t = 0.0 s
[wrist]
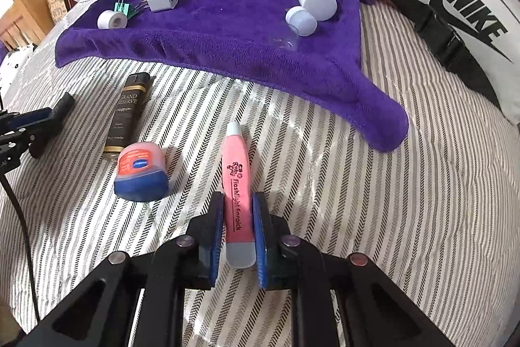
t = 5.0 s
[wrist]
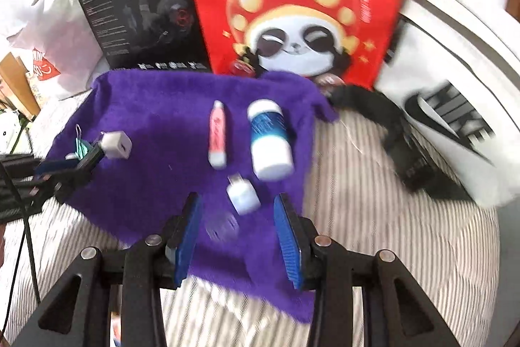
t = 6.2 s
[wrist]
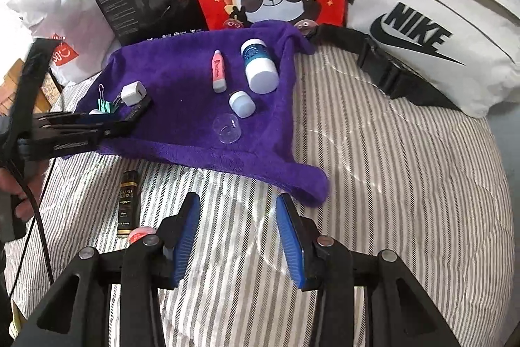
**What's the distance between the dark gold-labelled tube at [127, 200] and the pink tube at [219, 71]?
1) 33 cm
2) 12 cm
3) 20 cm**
3

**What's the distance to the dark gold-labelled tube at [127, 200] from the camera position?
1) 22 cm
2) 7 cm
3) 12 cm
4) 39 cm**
1

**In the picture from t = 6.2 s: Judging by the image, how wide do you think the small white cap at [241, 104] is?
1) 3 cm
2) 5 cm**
1

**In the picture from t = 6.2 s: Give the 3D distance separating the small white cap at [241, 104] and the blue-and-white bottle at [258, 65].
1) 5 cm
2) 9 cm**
1

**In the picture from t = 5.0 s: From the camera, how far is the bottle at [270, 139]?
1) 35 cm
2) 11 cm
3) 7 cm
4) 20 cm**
4

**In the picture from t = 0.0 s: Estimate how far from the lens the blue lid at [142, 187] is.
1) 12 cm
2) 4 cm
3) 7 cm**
1

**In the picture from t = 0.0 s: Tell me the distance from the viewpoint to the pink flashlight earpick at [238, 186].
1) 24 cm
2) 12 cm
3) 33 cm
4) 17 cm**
2

